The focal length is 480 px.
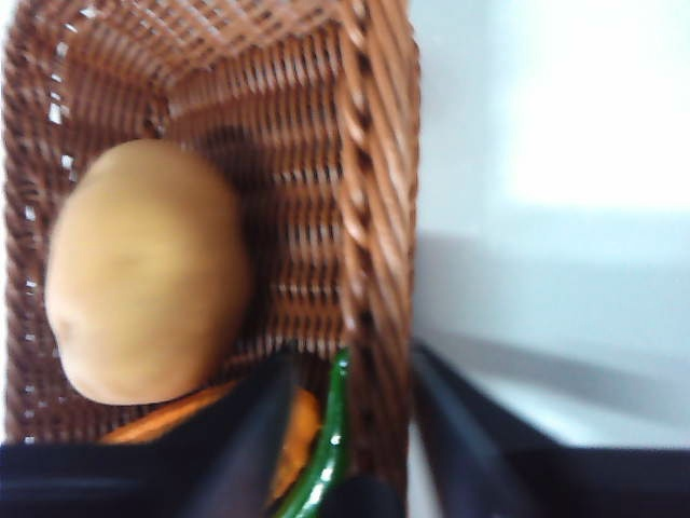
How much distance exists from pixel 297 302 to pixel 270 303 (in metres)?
0.014

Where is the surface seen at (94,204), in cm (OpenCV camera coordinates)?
(-8.4, -1.7, 15.8)

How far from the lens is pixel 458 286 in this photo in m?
0.163

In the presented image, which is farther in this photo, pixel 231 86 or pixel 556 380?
pixel 231 86

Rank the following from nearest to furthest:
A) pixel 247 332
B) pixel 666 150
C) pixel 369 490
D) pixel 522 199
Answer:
pixel 369 490, pixel 666 150, pixel 522 199, pixel 247 332

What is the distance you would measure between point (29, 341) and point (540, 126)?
0.222 metres

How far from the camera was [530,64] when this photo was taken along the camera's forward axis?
0.150m

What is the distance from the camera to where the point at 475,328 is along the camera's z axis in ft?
0.523

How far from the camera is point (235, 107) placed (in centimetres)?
20.7

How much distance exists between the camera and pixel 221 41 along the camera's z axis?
202mm

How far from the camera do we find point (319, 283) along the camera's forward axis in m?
0.178

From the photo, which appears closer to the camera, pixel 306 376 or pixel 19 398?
pixel 306 376

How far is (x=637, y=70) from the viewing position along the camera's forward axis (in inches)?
5.23

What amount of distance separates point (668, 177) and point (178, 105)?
0.665 ft

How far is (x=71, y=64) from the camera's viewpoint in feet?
0.718

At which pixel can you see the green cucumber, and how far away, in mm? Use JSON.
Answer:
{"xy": [325, 454], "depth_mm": 98}

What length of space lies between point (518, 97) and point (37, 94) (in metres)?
0.201

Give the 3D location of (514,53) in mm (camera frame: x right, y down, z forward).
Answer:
(50, -64, 153)
